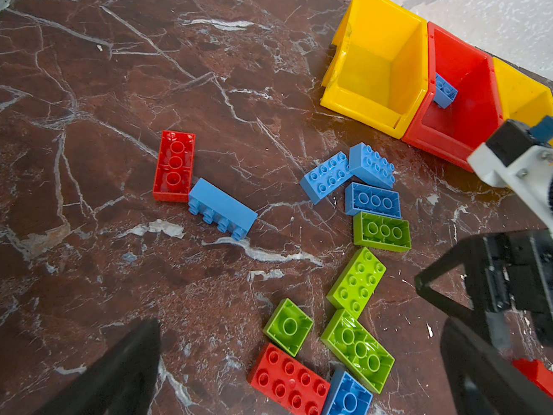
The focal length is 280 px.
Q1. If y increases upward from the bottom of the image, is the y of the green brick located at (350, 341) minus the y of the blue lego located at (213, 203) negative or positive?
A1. negative

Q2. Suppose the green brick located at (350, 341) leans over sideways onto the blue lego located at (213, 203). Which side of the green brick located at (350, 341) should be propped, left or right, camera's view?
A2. left

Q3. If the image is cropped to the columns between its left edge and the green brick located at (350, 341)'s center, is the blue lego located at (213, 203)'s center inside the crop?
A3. yes

